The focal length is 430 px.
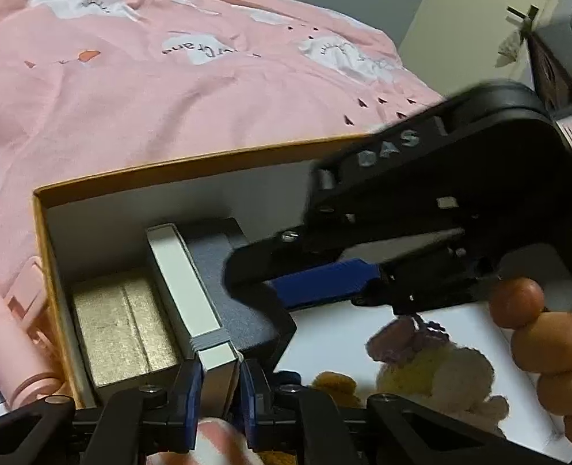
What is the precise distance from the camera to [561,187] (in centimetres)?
12.0

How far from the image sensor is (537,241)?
0.14 m

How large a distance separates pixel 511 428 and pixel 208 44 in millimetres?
620

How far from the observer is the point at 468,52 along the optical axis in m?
2.14

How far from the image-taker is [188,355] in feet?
0.56

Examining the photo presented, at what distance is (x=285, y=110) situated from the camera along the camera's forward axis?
401 millimetres

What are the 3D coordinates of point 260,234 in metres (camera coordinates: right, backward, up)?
(-0.014, -0.239, -0.001)

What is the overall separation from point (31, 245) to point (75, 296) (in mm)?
71

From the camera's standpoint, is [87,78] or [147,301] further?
[87,78]

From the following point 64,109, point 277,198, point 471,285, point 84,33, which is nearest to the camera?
point 471,285

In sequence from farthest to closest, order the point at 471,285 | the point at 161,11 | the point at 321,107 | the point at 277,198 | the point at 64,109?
the point at 161,11 → the point at 321,107 → the point at 64,109 → the point at 277,198 → the point at 471,285

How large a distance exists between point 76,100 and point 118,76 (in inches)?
1.91

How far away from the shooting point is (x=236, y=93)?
0.39 metres

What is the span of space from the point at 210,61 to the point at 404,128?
0.51 metres

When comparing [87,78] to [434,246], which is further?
[87,78]

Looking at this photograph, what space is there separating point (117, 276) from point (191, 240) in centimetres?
4.2

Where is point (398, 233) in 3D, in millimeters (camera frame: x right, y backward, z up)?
(43, -159, 0)

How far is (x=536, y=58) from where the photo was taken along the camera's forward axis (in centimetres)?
15.4

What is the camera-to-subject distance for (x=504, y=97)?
0.11m

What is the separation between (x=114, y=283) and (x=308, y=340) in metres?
0.13

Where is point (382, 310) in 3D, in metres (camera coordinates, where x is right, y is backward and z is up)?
(0.070, -0.297, -0.054)

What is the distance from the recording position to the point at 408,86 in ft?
2.90
